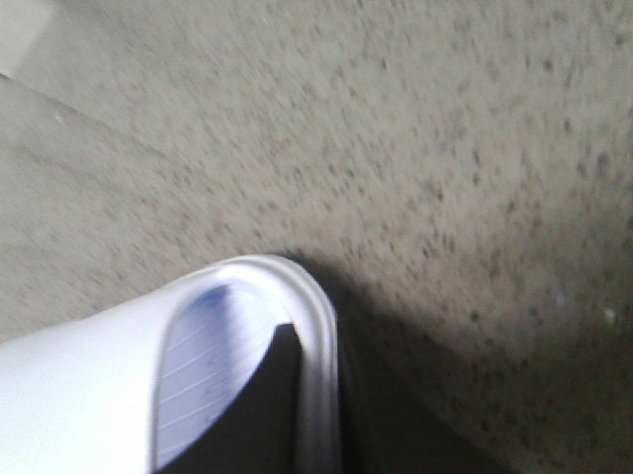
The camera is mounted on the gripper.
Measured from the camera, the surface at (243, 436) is 2.8 in away.
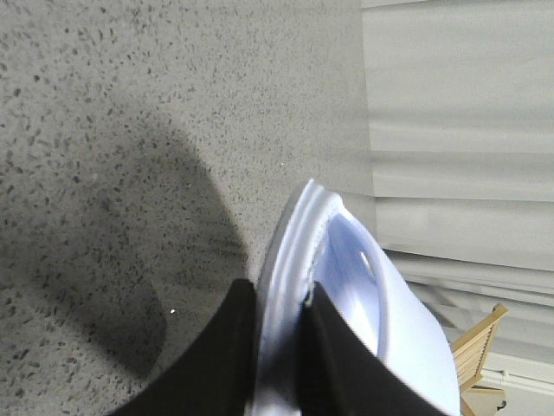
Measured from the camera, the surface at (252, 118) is 11.0 in away.
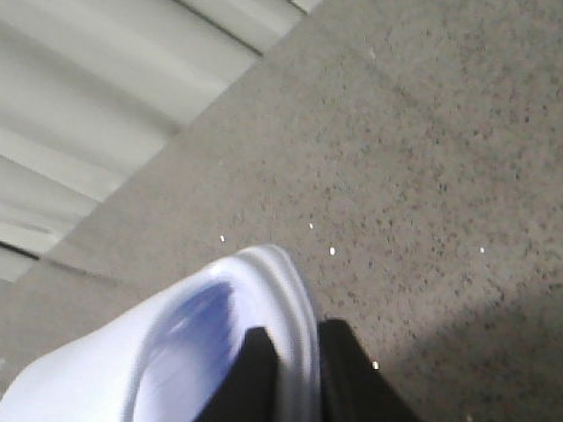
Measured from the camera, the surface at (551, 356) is 9.8 in away.
